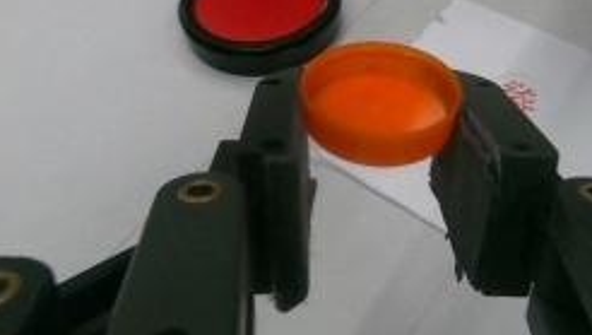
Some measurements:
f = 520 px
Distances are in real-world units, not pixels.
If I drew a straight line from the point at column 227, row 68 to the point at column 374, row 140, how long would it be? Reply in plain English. 14.8 centimeters
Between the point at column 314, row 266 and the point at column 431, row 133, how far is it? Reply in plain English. It comes to 9.8 centimeters.
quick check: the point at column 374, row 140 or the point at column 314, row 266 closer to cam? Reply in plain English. The point at column 374, row 140, I think.
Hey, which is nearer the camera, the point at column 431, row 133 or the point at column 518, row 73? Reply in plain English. That would be the point at column 431, row 133.
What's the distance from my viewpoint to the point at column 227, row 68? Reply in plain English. 21.3 centimeters or so.
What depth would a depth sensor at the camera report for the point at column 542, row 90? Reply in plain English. The depth is 19.6 centimeters.
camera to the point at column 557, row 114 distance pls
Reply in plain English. 18.9 centimeters, roughly.
